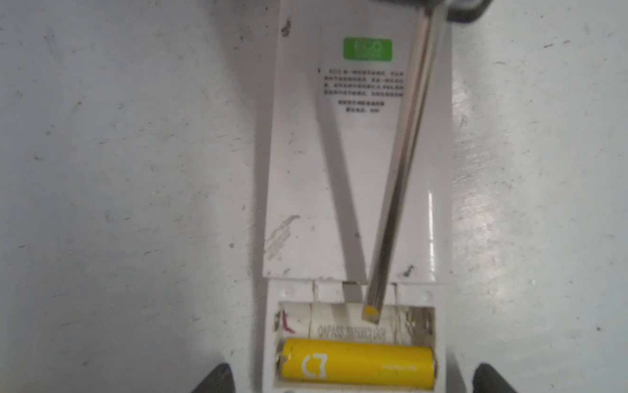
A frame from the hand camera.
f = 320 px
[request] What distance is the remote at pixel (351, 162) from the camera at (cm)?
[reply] Around 9.4cm.
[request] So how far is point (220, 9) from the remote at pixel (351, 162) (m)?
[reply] Around 0.073m.
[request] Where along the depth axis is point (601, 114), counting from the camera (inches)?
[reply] Around 4.1in.
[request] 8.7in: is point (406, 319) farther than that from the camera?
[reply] No.
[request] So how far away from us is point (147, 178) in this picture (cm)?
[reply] Around 11.2cm.
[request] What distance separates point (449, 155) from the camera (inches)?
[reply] Around 3.6in.
